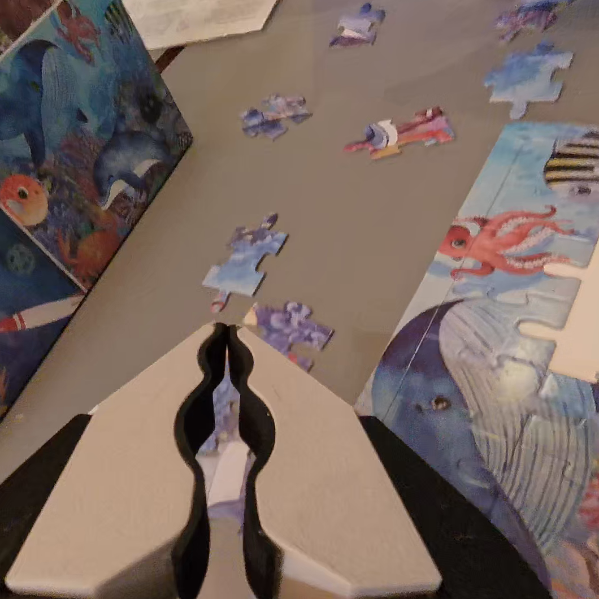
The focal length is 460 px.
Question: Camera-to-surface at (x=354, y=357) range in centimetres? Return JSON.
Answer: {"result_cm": 21.4}

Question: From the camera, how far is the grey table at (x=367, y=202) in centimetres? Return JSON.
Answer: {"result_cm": 28.0}

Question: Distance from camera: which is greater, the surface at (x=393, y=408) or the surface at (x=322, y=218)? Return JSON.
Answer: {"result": "surface at (x=322, y=218)"}

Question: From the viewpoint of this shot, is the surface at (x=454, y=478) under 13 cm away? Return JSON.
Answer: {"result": false}

